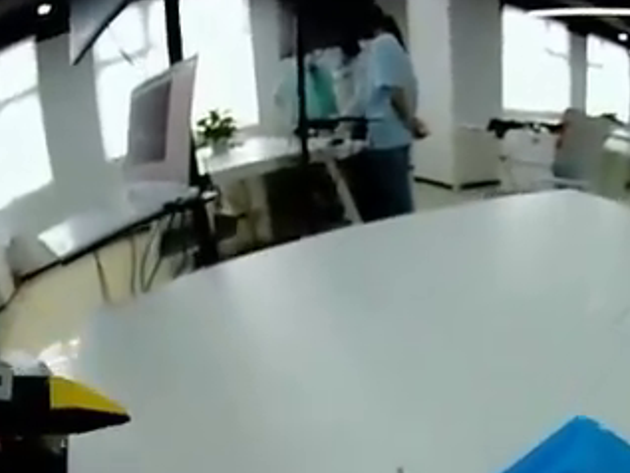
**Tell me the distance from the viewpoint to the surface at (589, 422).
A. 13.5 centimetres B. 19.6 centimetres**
B. 19.6 centimetres

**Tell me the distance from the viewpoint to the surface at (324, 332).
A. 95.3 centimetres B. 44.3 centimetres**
B. 44.3 centimetres

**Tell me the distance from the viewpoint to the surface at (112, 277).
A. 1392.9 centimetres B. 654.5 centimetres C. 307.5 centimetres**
C. 307.5 centimetres

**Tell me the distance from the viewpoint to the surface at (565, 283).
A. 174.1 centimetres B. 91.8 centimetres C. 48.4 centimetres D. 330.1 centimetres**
C. 48.4 centimetres

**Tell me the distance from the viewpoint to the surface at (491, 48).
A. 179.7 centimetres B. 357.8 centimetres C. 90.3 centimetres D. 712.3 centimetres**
B. 357.8 centimetres

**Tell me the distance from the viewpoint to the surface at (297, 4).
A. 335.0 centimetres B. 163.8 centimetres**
B. 163.8 centimetres

